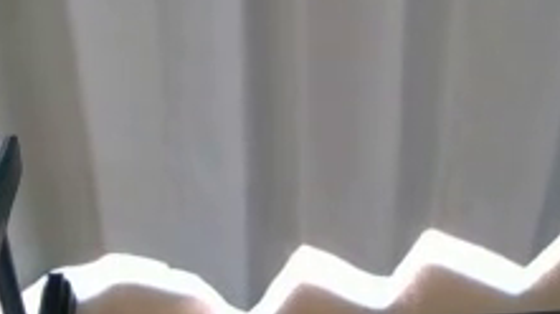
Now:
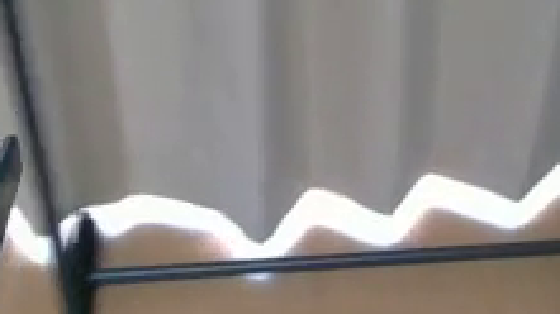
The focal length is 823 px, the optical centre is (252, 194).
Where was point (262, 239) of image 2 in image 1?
[247, 307]
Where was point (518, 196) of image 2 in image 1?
[526, 259]
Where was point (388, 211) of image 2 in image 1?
[386, 273]
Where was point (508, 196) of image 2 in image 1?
[515, 258]
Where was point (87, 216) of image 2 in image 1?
[59, 277]
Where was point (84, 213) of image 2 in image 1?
[56, 275]
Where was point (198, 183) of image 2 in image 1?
[177, 241]
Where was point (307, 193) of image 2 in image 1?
[298, 252]
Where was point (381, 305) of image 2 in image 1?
out of view
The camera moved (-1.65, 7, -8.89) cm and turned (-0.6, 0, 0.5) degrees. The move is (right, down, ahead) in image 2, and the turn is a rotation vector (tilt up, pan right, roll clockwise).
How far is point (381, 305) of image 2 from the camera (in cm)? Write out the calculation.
Same point in image 1: out of view, so can't triangulate
Estimated depth ≈ 107.6 cm
